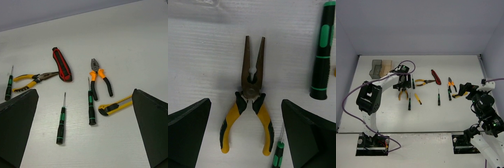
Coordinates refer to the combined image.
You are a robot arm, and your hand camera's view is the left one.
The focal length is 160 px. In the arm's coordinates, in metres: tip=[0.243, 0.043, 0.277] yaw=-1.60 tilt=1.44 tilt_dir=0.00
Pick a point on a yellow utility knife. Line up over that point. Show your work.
Yellow utility knife: pixel (115, 106)
Going straight down, the gripper lands at: (111, 142)
Gap right in the image ≈ 0.020 m
Gap up in the image ≈ 0.084 m
Image right, in the arm's axes = (cos(yaw), sin(yaw)) = (cos(-1.60), sin(-1.60)) = (-0.029, -1.000)
Image up, in the arm's axes = (-sin(yaw), cos(yaw)) = (1.000, -0.029)
Move = gap right × image right + gap up × image up = 0.020 × (-0.029, -1.000) + 0.084 × (1.000, -0.029) = (0.083, -0.022) m
Goal = tip + move = (0.243, 0.043) + (0.083, -0.022) = (0.326, 0.021) m
Distance to move = √(0.083² + (-0.022)²) = 0.086 m
Lined up before moving (within 0.02 m)? 0.086 ≥ 0.02, so no
